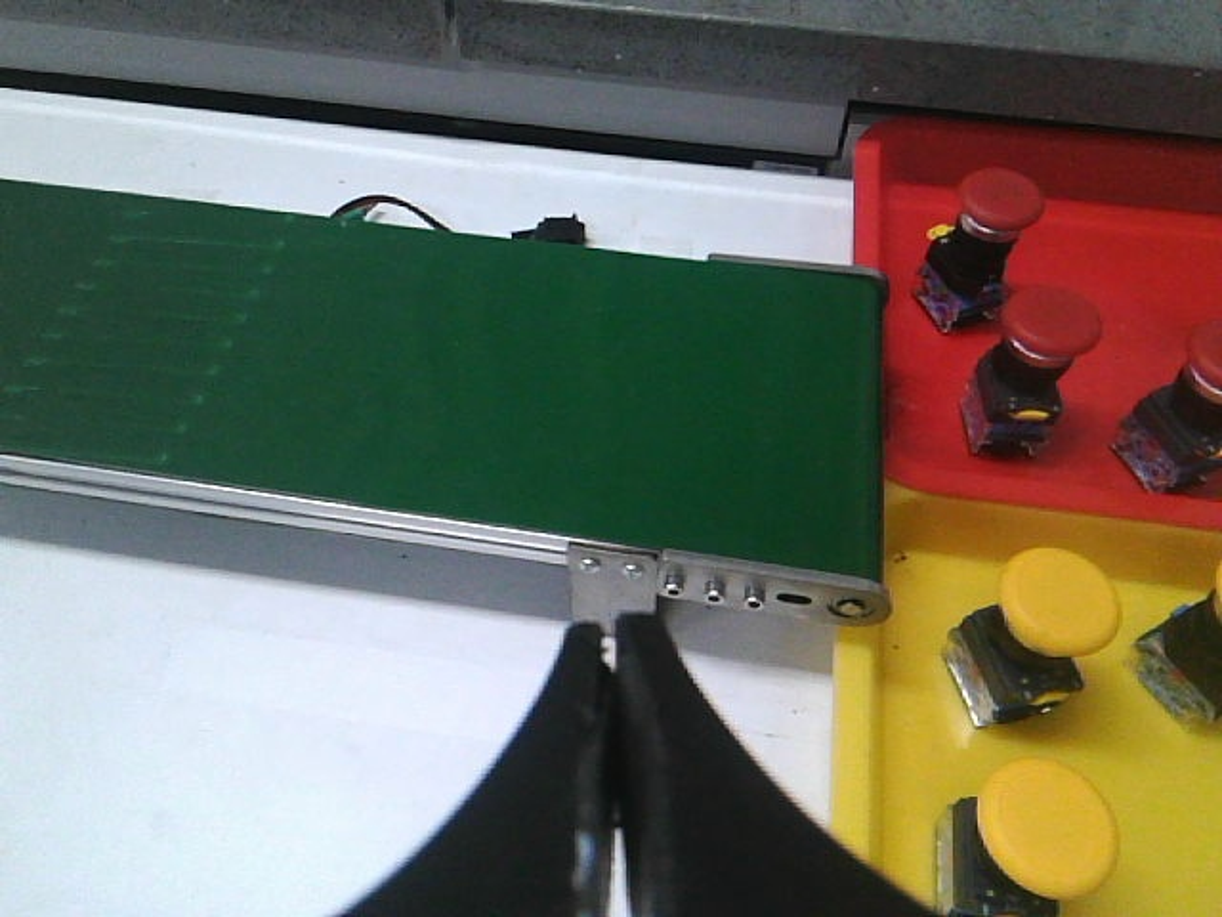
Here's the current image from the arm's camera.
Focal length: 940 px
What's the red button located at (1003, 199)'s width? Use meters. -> About 0.036 m.
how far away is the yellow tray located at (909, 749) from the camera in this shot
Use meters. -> About 0.353 m.
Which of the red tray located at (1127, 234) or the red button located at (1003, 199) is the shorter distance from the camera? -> The red button.
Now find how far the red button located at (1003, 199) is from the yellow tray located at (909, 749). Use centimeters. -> About 24.0 cm.
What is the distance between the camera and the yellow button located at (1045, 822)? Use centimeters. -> About 26.6 cm.
